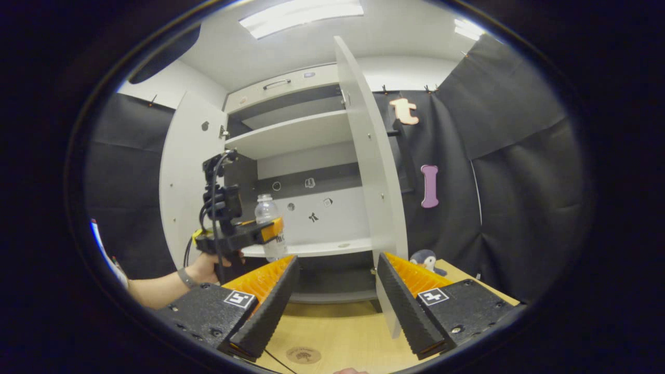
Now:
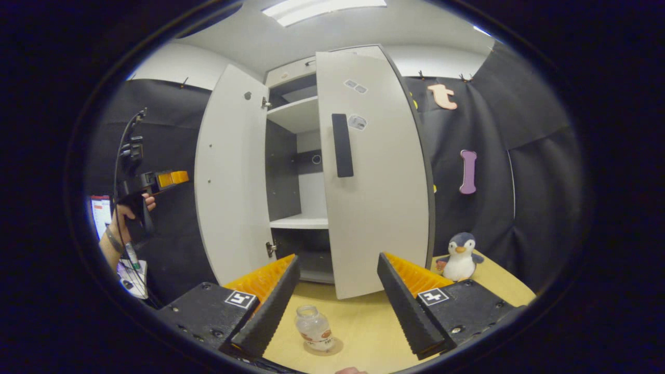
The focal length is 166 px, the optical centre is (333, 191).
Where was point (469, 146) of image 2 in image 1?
[430, 161]
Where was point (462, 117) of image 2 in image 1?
[423, 131]
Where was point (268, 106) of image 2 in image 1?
[226, 135]
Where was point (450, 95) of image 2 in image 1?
[412, 109]
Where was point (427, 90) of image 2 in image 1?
[389, 105]
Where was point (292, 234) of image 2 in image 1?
[259, 259]
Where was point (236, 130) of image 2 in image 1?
[195, 164]
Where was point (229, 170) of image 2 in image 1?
[192, 206]
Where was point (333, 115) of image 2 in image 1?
moved
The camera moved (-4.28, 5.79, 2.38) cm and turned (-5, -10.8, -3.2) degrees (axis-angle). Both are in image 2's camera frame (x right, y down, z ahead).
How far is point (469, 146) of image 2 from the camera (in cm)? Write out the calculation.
Same point in image 1: (430, 161)
Lens distortion: too large to triangulate
Depth by eye ~ 69.9 cm
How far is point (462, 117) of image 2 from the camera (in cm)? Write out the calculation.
Same point in image 1: (423, 131)
Lens distortion: too large to triangulate
Depth by eye ~ 70.1 cm
